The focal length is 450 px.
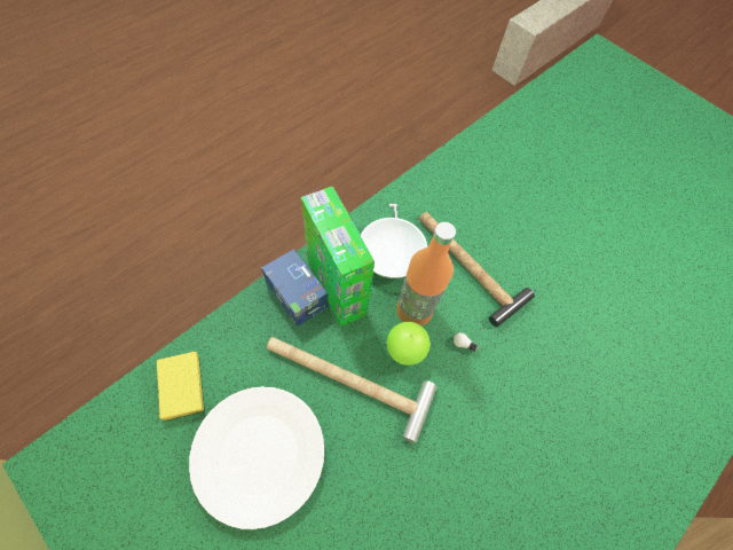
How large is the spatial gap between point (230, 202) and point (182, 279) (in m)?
0.399

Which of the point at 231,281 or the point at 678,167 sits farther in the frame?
the point at 231,281

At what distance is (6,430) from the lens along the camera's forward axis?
1491 mm

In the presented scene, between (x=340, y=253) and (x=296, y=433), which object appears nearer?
(x=340, y=253)

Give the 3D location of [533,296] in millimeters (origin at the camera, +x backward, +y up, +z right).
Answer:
(-950, -44, 349)

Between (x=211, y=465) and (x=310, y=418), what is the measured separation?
0.601 feet

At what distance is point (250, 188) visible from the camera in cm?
199.7

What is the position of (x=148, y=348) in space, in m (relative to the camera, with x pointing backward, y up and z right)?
(-1.643, -0.267, -0.790)

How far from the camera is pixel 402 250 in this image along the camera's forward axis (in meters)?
1.002

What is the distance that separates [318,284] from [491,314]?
14.16 inches

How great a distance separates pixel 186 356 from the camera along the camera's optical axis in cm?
84.4

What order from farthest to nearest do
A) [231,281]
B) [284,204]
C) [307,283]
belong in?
[284,204]
[231,281]
[307,283]

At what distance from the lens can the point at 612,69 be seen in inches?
52.54

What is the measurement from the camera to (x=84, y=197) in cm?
192.4

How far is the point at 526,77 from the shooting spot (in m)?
2.430

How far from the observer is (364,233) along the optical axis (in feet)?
3.196

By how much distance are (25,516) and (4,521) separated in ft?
0.199
